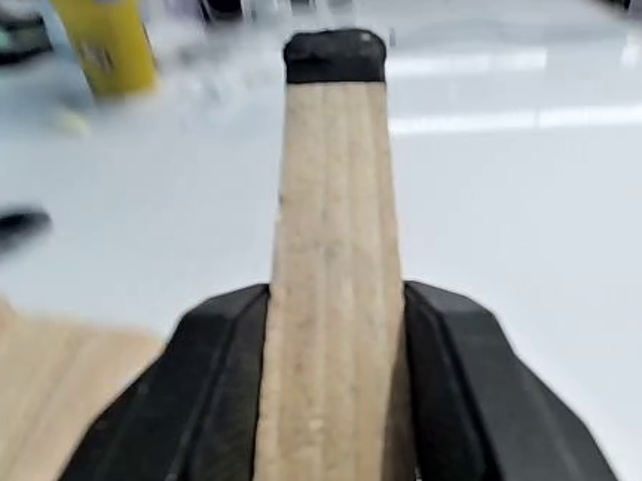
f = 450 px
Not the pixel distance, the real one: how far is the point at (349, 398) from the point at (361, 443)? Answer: About 0.3 inches, straight-line.
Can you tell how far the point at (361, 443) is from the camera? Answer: Looks like 3.0 inches.
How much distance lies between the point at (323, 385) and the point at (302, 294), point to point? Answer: 0.8 inches or so.
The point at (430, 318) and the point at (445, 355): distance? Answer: Around 0.4 inches, point to point.
